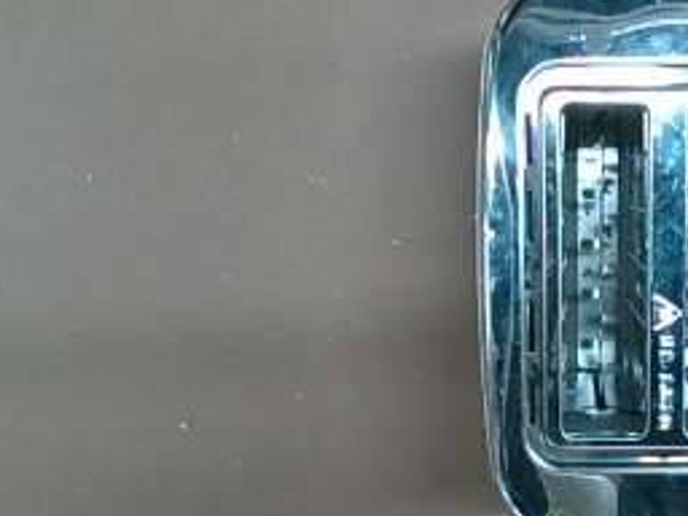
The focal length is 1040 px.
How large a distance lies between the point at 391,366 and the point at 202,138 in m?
0.169

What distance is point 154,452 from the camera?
65.8cm

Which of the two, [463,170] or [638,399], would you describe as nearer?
[638,399]

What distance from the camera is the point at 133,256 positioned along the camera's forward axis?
0.651 m

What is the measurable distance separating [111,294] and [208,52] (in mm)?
153

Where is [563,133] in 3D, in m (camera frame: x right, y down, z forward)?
(0.088, -0.050, 0.419)

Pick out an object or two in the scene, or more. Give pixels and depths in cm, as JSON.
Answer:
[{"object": "toaster", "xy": [670, 248], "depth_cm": 41.4}]

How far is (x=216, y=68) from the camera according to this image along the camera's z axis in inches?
24.85

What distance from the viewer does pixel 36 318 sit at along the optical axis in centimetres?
66.6

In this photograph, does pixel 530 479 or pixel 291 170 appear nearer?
pixel 530 479

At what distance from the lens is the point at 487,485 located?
2.024 ft

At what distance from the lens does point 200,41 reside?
0.632 metres

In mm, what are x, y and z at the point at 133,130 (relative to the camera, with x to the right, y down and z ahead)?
(-117, -71, 644)

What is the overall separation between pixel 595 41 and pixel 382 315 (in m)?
0.254

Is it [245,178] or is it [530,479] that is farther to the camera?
[245,178]

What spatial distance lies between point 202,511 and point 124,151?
0.719ft

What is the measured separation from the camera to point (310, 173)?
2.050 ft

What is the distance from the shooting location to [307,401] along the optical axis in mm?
636
